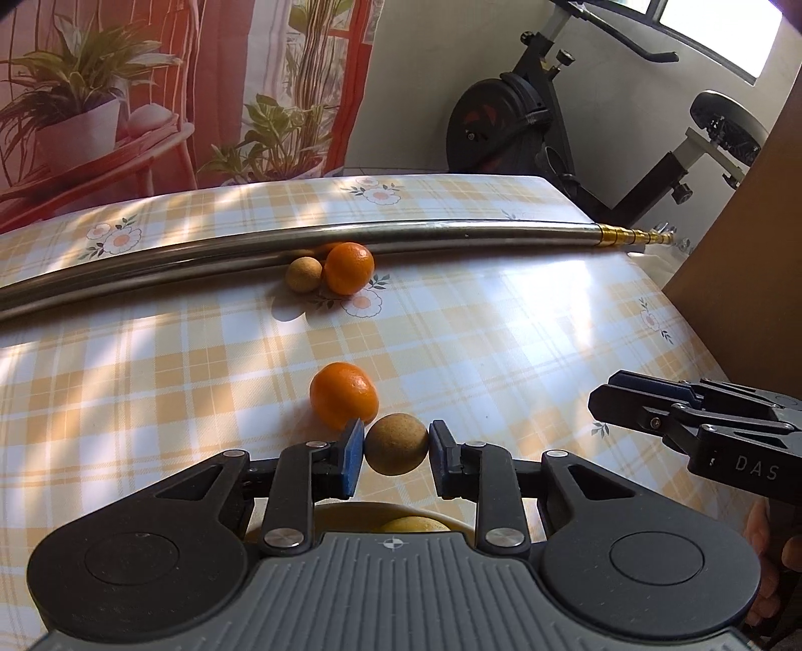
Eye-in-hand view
| viewer distance to the brown round fruit at (396,441) | 13 centimeters |
| the tan fruit at (305,272) to the brown round fruit at (396,441) straight line | 16 centimeters |
| the tan fruit at (305,272) camera range | 25 centimeters |
| the exercise bike depth estimate | 98 centimeters |
